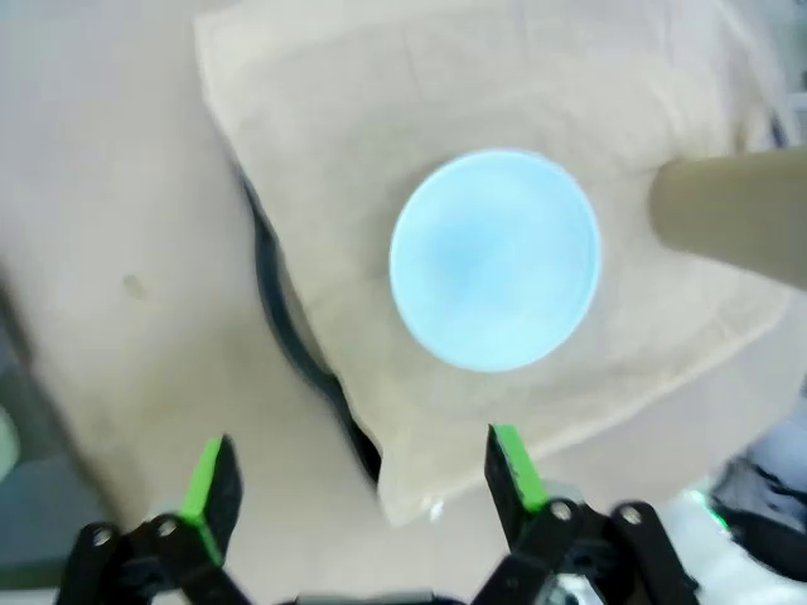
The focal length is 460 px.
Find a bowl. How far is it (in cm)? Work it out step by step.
Position in the image: (494, 260)
Opposite edges: (494, 150), (494, 371)
Span in the image = 371 - 150 = 221 px
Actual span ≈ 11.3 cm
Distance from the camera = focal length × actual span / span in the image = 460 × 11.3 / 221 = 23.5 cm
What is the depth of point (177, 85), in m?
0.232
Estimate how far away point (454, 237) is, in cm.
21.9
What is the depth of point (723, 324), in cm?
31.2
